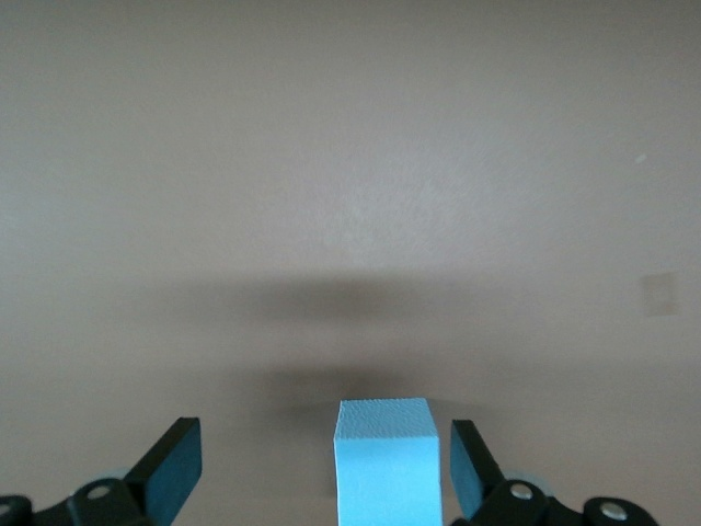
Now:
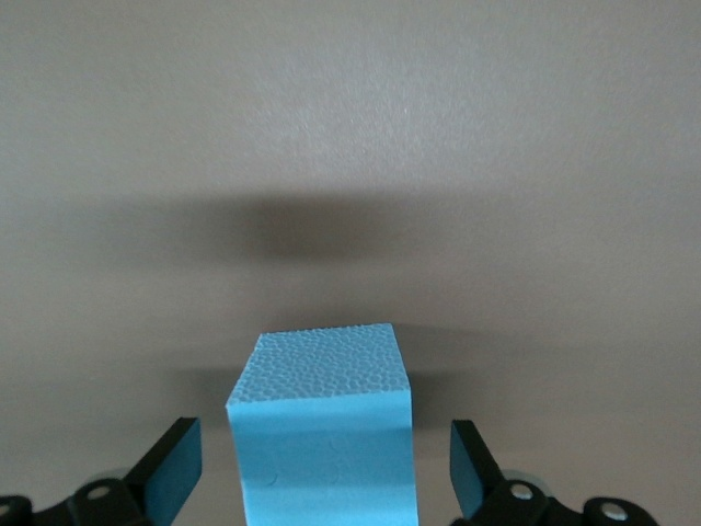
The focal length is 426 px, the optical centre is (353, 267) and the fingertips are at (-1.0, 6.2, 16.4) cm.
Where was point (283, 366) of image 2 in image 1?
[360, 420]
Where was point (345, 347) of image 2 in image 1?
[397, 411]
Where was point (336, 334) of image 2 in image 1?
[390, 403]
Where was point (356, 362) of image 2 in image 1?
[404, 420]
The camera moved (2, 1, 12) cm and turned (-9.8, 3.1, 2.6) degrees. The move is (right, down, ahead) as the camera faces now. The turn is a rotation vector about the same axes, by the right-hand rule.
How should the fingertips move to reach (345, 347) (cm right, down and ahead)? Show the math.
In image 1: (397, 411)
Lens distortion: small
With the camera's turn undone = (397, 411) rotated by (9.8, -3.1, -2.6) degrees = (377, 332)
Parallax in x = 377 − 345 = 32 px
Pixels from centre = 377 − 353 = 24 px
Depth = (focal length × move right − pixels from centre × move ahead) / parallax = (426 × 2 − 24 × 12) / 32 = (852 − 288) / 32 = 564 / 32 = 17.6 cm
Right of the camera = (x − centre x) × depth / focal length = (345 − 353) × 17.6 / 426 = -0.3 cm
Down from the camera = (y − centre y) × depth / focal length = (347 − 267) × 17.6 / 426 = 3.3 cm
Offset = (right, down, depth) − fingertips = (-0.3, 3.3, 17.6) − (-1.0, 6.2, 16.4) = (0.7, -2.9, 1.2) cm
Would closing now pinch that exact spot? no
